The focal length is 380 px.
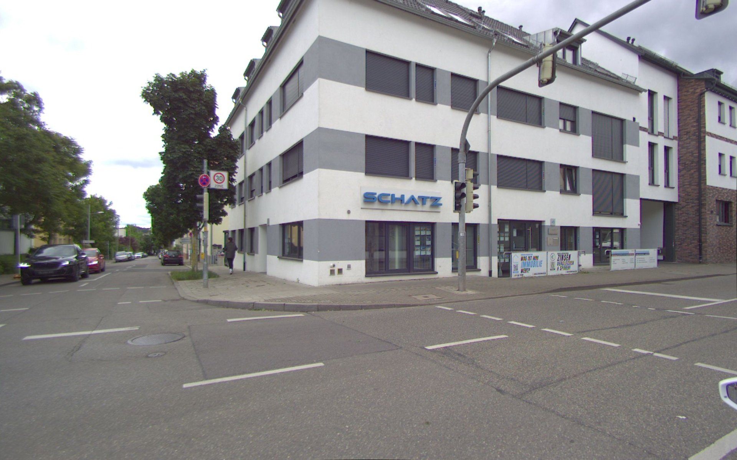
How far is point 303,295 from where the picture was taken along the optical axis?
8.90m

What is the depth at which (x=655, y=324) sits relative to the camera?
256 inches

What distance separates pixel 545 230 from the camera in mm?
16917

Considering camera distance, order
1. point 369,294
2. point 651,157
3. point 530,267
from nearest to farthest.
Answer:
point 369,294, point 530,267, point 651,157

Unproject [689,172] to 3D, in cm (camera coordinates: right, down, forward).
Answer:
(1862, -339, 2215)

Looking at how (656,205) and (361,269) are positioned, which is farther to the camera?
(656,205)

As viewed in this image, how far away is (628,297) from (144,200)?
5182 centimetres

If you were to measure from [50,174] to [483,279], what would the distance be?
82.6 feet

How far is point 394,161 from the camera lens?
43.5 ft

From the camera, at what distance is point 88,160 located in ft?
132

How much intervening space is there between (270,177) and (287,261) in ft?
13.6

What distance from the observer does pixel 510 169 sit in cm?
1620

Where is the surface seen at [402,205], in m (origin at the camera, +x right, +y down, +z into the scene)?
(1.08, -0.92, 13.21)

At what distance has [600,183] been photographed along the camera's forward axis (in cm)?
1930

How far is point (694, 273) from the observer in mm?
16128

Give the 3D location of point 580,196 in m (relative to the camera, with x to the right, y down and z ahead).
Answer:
(10.13, -1.69, 18.26)

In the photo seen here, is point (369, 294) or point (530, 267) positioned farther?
point (530, 267)

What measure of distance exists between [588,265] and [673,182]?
34.6 ft

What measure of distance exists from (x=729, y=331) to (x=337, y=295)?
7210 mm

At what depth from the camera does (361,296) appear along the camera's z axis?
29.8 ft

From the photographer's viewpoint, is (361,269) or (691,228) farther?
(691,228)

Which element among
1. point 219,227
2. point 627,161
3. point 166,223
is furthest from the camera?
point 166,223

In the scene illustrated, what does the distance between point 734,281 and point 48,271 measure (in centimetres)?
2605
